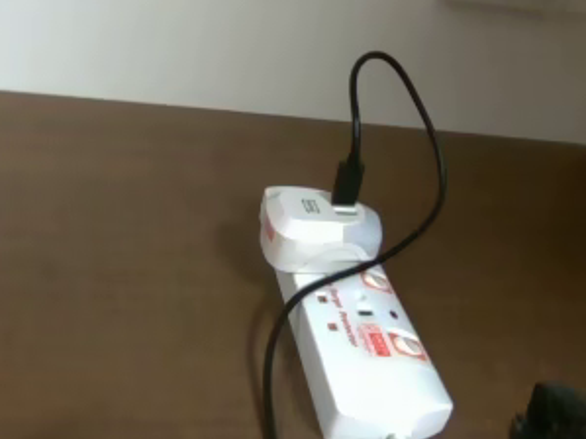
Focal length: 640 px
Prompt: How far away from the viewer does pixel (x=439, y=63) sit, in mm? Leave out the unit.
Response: 669

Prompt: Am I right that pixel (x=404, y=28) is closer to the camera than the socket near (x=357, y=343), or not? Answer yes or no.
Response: no

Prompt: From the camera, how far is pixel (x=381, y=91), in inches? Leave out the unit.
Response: 26.5

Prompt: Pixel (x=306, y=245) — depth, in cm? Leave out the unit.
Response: 37.5

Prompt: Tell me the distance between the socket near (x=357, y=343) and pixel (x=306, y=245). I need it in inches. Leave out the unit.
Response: 2.5

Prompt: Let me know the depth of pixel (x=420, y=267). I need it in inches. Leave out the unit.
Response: 18.6

